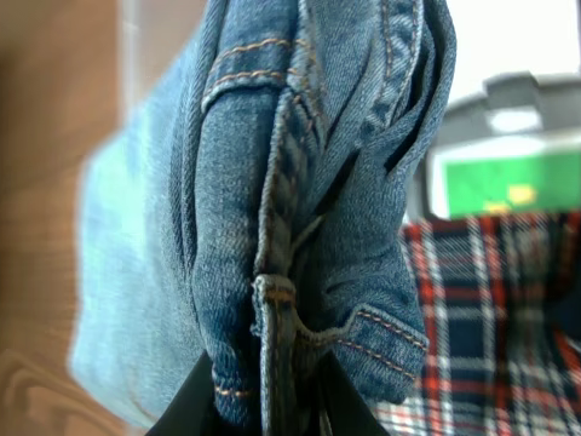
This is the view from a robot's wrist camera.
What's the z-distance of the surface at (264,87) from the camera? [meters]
0.080 meters.
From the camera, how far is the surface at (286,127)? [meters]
0.079 meters.
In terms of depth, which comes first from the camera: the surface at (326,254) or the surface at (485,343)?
The surface at (326,254).
